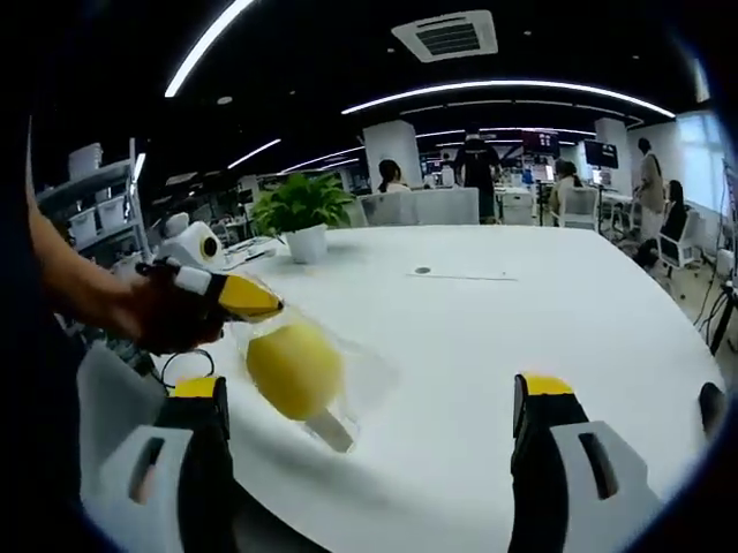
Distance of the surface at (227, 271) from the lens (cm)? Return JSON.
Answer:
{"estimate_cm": 98.2}
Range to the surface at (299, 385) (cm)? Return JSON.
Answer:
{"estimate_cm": 14.3}
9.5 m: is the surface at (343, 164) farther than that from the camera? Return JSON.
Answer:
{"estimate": false}
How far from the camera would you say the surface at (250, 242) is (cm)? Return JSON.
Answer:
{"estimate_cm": 162.5}
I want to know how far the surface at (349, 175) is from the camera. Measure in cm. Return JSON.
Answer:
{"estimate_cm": 534.6}
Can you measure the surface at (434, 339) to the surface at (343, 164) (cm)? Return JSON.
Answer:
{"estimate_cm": 561.3}
